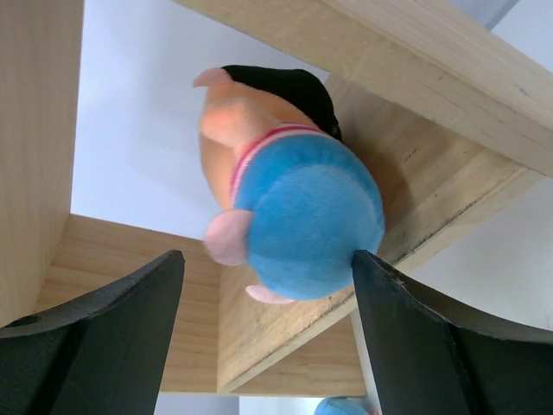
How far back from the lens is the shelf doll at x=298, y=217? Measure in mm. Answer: ~143 millimeters
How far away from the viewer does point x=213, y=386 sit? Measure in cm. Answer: ~37.8 centimeters
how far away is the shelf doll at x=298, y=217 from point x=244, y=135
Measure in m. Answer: ~0.051 meters
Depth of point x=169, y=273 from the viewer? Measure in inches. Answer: ~5.0 inches
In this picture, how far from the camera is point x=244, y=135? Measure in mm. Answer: ~165 millimeters
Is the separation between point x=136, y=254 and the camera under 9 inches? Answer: no
